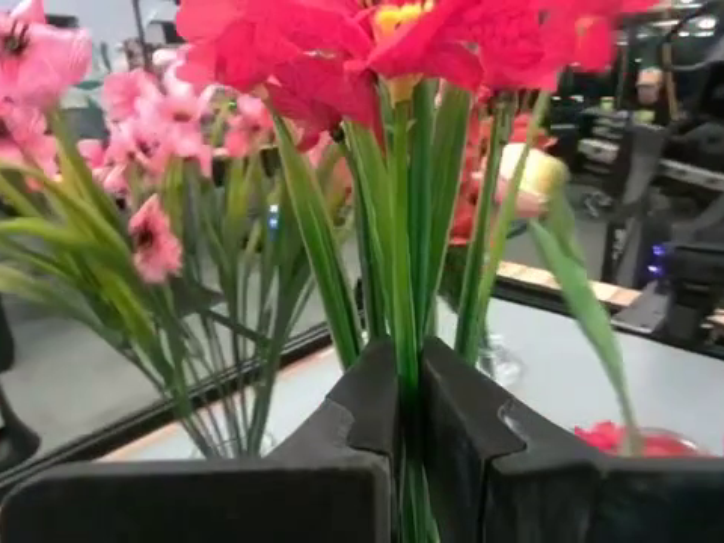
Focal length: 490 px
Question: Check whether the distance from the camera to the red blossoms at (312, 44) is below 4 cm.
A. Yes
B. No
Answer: B. No

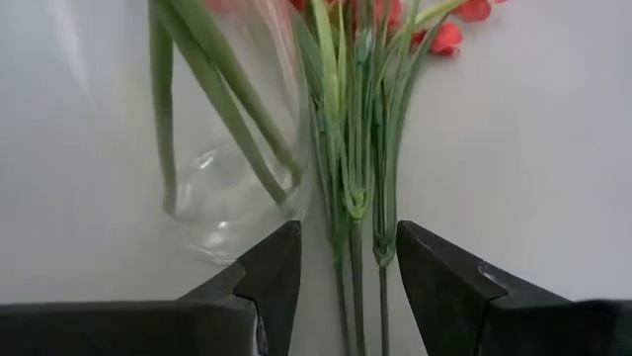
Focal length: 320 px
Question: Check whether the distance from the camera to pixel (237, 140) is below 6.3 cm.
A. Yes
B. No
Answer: B. No

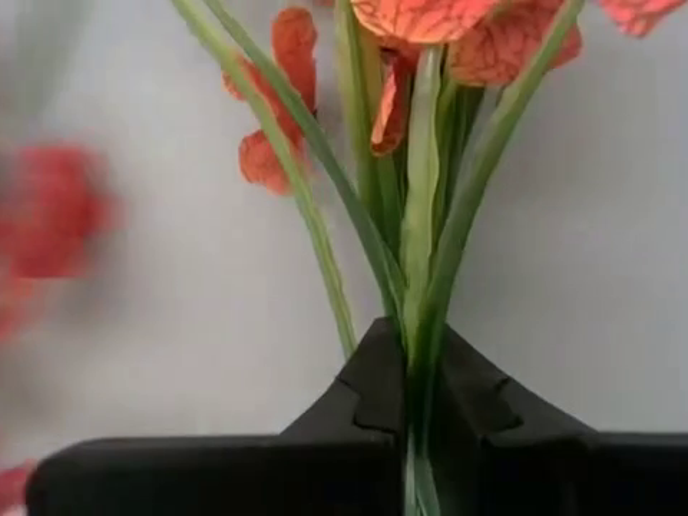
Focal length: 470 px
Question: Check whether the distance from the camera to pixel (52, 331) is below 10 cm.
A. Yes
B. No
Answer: B. No

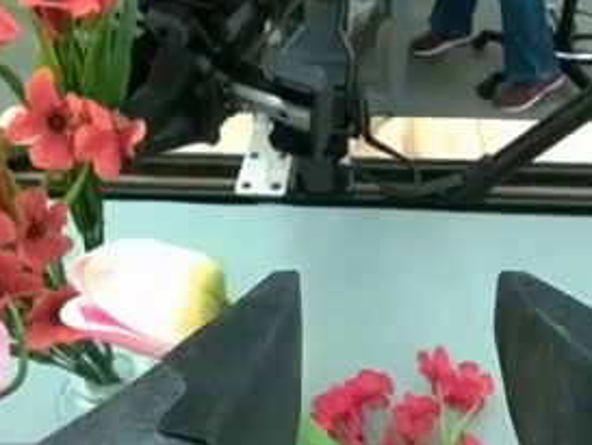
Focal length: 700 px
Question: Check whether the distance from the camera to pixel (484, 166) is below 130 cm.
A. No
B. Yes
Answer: B. Yes

